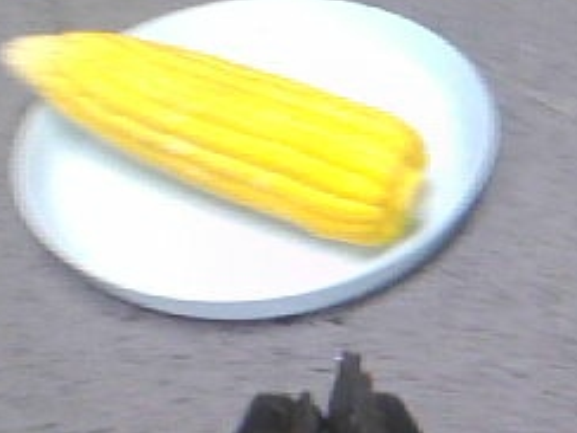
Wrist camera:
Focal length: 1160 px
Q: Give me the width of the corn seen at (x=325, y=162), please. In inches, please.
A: The corn seen at (x=325, y=162) is roughly 1.8 in across.
